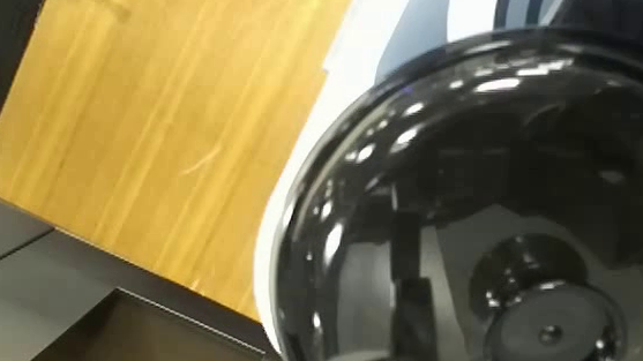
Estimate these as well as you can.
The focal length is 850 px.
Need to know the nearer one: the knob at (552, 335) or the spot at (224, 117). knob at (552, 335)
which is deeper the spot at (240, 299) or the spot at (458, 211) spot at (240, 299)
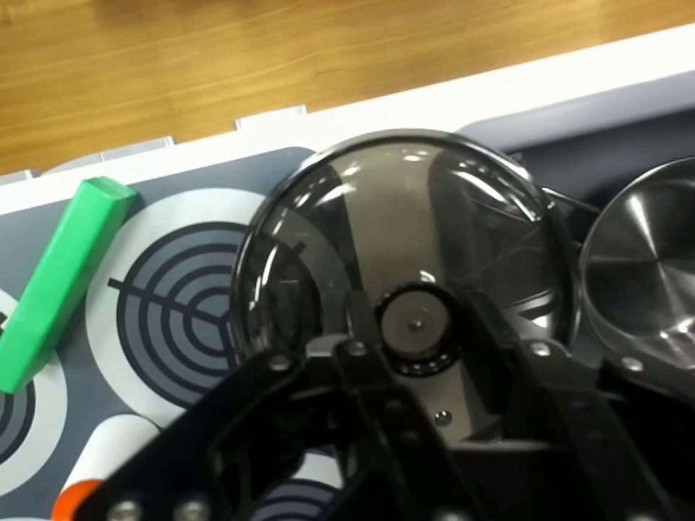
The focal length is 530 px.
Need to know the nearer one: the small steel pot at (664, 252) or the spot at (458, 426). spot at (458, 426)
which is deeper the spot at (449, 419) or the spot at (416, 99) spot at (416, 99)
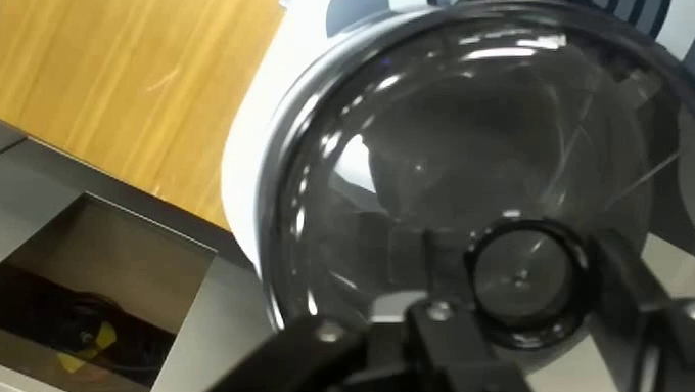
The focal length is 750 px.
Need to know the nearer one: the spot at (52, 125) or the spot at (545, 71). spot at (545, 71)
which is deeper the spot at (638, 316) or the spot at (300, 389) spot at (638, 316)
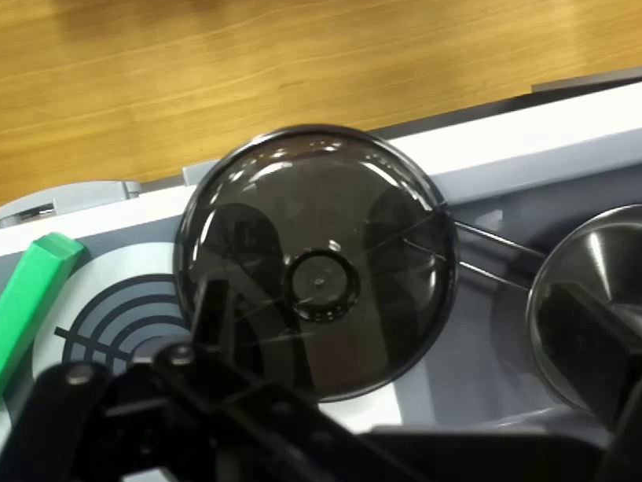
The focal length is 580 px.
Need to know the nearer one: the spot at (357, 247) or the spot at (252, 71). spot at (357, 247)
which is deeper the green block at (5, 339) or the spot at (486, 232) spot at (486, 232)
